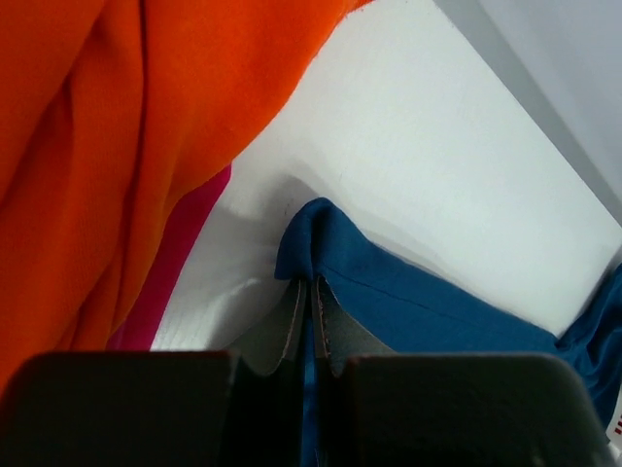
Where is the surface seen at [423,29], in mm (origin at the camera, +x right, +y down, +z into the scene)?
(51, -98, 176)

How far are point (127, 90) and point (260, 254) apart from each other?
8.8 cm

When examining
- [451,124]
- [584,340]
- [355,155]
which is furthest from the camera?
[584,340]

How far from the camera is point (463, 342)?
0.251m

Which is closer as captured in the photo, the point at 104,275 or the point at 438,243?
the point at 104,275

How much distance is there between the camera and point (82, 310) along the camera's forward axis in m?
0.093

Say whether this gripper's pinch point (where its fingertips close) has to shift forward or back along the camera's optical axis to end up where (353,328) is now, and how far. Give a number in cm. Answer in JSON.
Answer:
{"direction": "back", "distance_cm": 5.9}

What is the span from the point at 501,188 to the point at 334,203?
0.132 metres

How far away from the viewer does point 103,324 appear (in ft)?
0.312

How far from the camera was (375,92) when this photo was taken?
0.170 meters

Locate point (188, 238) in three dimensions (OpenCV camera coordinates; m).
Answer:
(-0.044, 0.000, 0.133)

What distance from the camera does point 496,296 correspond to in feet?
0.896

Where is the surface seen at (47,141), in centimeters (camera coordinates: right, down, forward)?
(-5.6, -2.0, 7.9)

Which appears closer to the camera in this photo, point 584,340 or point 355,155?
point 355,155

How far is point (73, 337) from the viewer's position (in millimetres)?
93

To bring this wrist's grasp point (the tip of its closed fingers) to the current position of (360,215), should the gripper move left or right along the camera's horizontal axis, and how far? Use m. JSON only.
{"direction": "right", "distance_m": 0.024}

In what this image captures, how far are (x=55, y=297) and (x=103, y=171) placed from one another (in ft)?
0.099

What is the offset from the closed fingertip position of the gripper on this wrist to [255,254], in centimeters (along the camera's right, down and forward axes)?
(-2.2, -1.1, 0.7)

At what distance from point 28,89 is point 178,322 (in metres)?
0.096

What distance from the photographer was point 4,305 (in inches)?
3.27

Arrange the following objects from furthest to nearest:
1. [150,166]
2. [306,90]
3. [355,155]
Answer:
[355,155], [306,90], [150,166]

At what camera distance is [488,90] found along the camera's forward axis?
21.3cm

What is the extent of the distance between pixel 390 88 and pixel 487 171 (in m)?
0.095

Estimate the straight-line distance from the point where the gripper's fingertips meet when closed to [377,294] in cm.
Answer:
5.4

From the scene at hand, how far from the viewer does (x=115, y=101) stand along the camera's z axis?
0.262 ft

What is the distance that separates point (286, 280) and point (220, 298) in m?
0.030
